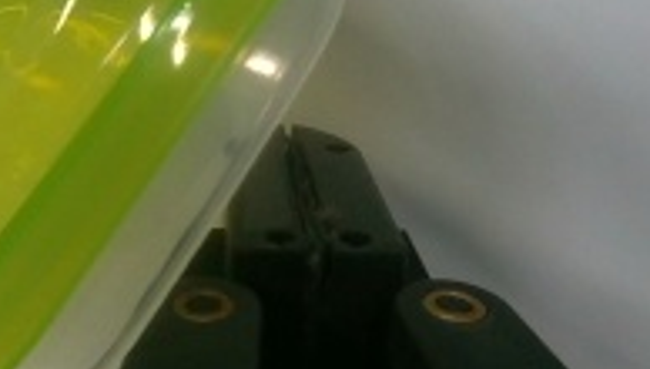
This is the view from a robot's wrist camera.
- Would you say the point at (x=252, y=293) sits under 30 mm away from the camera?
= no
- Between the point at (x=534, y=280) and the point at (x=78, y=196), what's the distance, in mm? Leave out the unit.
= 73
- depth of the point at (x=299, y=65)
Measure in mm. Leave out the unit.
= 124
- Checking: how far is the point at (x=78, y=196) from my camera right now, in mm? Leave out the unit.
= 112
